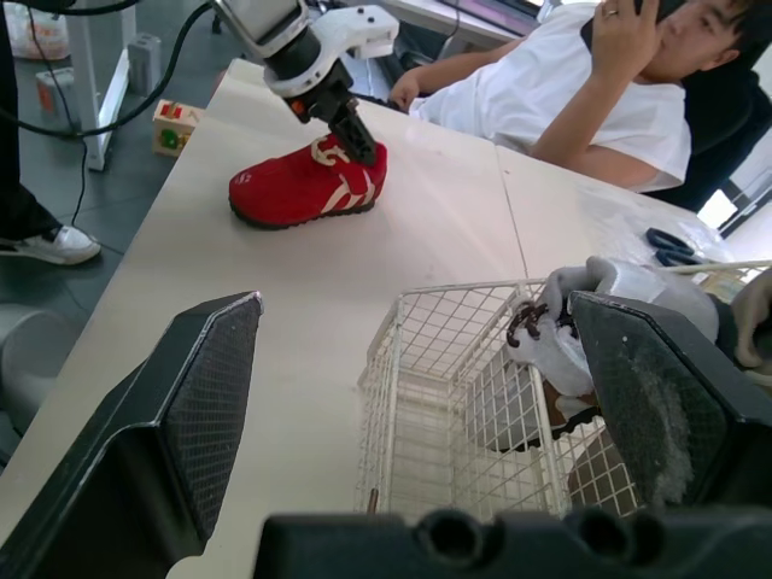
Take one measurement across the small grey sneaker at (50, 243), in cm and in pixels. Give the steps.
Physical size ≈ 8.1 cm
Edges: (50, 230), (50, 262)
Size in pixels = 262 − 230 = 32 px
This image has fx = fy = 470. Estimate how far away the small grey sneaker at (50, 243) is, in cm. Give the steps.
Distance from the camera = focal length × physical size ÷ size in pixels = 470 × 8.1 ÷ 32 = 119.0 cm
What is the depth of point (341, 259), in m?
0.437
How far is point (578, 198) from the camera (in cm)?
68.0
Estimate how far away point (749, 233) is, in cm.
93.6
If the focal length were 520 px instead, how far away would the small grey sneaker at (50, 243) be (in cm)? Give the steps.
Distance from the camera = focal length × physical size ÷ size in pixels = 520 × 8.1 ÷ 32 = 131.6 cm
